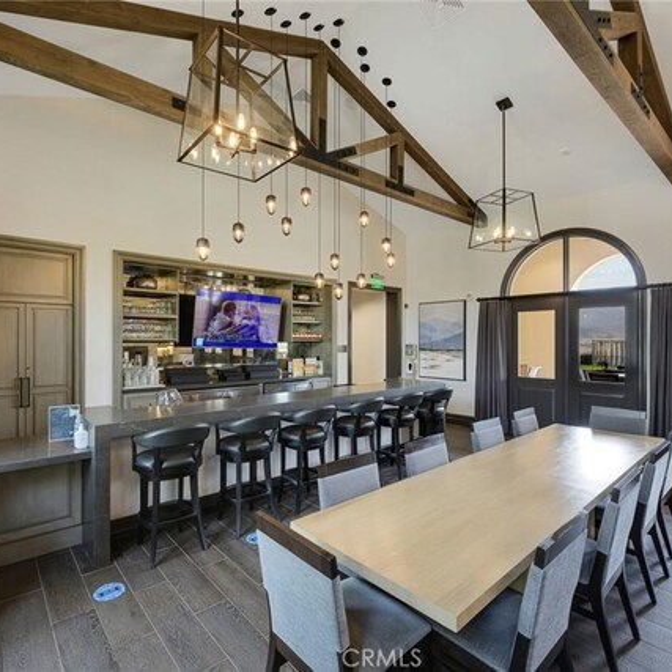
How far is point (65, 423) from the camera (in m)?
2.871
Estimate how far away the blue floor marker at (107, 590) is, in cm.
243.4
